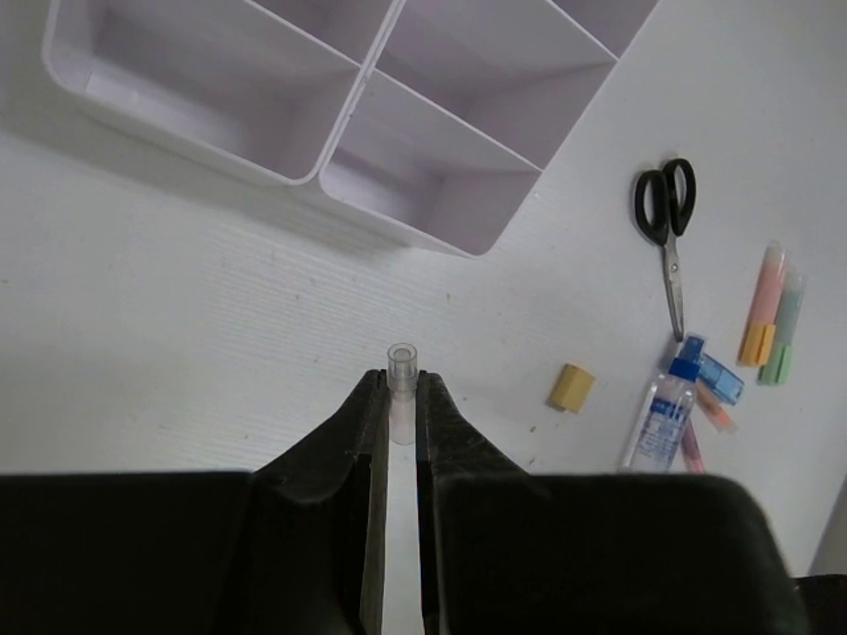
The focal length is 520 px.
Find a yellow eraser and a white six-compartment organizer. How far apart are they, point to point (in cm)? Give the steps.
Yellow eraser: pixel (575, 384), depth ≈ 39.0 cm
White six-compartment organizer: pixel (413, 118), depth ≈ 23.0 cm
Difference across the image ≈ 18.0 cm
Depth difference = 39.0 − 23.0 = 16.0 cm
Straight-line distance = √(difference across the image² + depth difference²) = √(18.0² + 16.0²) = 24.1 cm
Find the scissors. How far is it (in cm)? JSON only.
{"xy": [671, 208], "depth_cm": 40.9}
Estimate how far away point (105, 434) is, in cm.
25.8
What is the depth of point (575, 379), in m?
0.389
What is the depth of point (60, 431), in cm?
24.8
